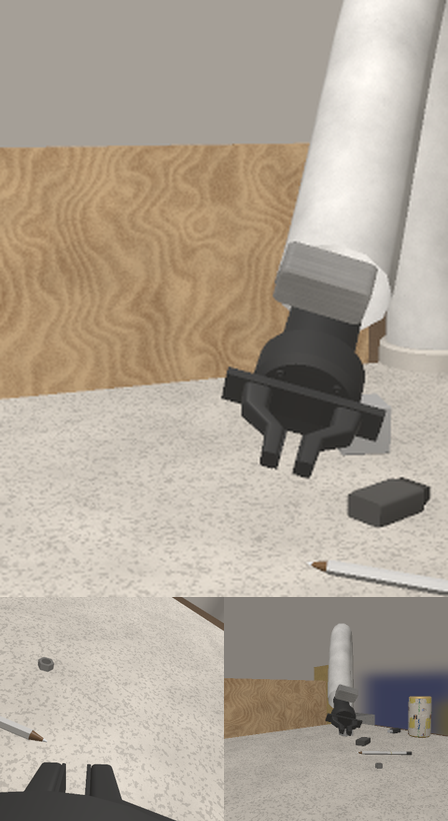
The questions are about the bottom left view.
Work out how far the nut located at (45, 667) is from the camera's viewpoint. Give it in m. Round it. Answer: 0.20 metres
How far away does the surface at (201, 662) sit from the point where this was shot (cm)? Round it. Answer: 33 centimetres
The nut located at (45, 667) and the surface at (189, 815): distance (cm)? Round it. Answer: 16 centimetres
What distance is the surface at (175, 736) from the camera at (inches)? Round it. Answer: 8 inches
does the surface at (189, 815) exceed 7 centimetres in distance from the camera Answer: yep
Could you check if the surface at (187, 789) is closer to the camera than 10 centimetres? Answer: nope
